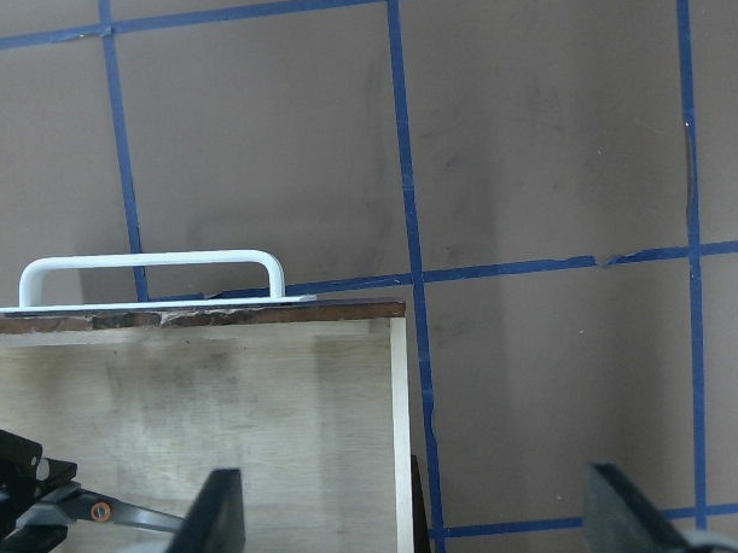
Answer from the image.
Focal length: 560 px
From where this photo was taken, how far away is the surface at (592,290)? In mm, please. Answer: The surface at (592,290) sits about 487 mm away.
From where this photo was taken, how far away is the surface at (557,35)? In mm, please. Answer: The surface at (557,35) sits about 461 mm away.
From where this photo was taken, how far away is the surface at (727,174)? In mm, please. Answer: The surface at (727,174) sits about 471 mm away.
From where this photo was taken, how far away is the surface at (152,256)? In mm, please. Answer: The surface at (152,256) sits about 350 mm away.
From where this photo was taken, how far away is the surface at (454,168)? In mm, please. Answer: The surface at (454,168) sits about 477 mm away.
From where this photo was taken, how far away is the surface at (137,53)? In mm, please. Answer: The surface at (137,53) sits about 473 mm away.
